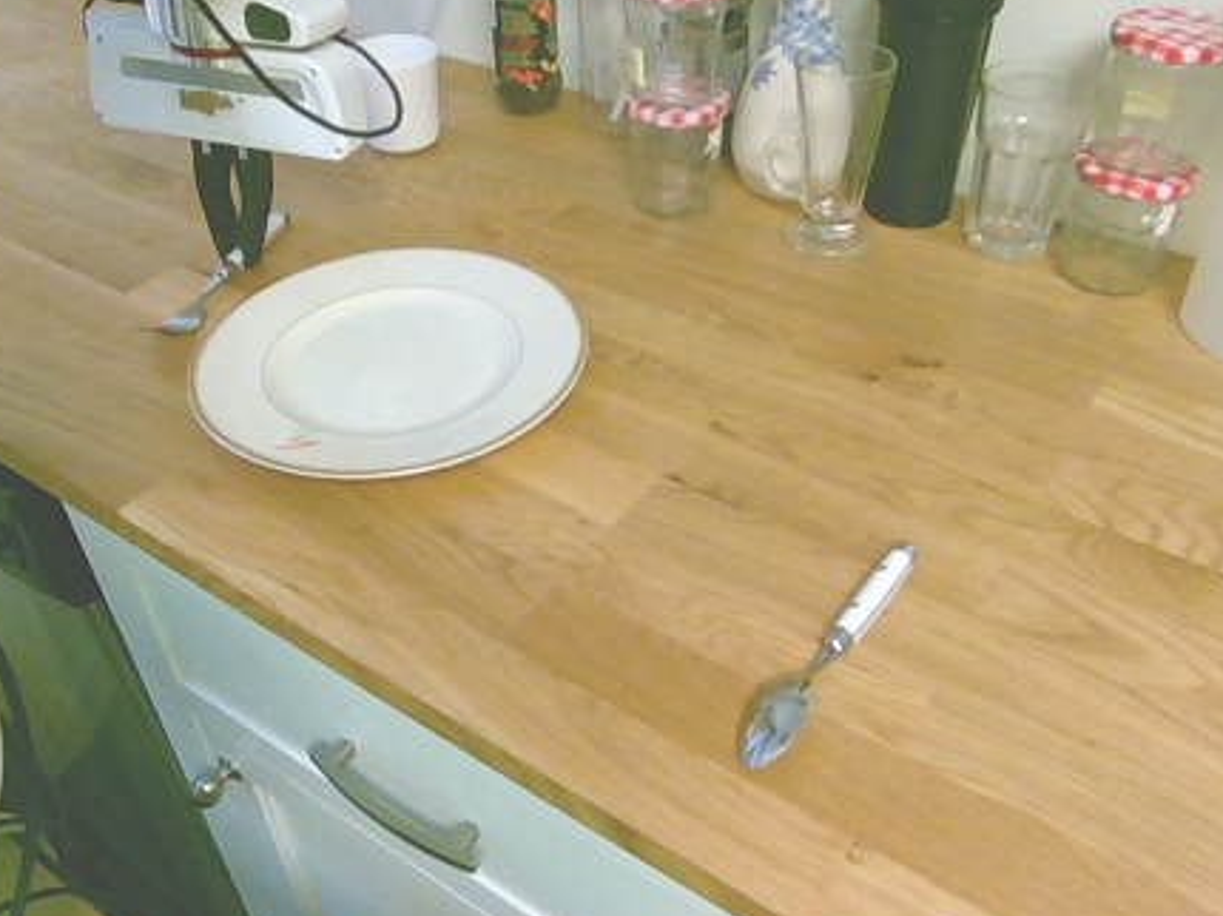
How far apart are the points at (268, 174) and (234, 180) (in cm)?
2.4
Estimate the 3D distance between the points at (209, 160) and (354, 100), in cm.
12.5
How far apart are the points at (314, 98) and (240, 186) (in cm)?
10.5
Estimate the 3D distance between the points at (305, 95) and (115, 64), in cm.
14.6
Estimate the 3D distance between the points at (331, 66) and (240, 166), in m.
0.11
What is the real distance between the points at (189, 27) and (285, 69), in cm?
6.3
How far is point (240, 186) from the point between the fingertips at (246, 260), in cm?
6.6
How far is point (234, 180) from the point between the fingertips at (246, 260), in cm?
6.9
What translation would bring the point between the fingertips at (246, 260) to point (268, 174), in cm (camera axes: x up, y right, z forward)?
5.7, 3.0, -3.7
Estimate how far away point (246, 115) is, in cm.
77.8
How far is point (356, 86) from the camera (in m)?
0.78
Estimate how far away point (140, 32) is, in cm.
76.9
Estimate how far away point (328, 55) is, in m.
0.75
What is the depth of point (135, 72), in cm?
78.8
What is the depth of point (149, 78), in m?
0.79
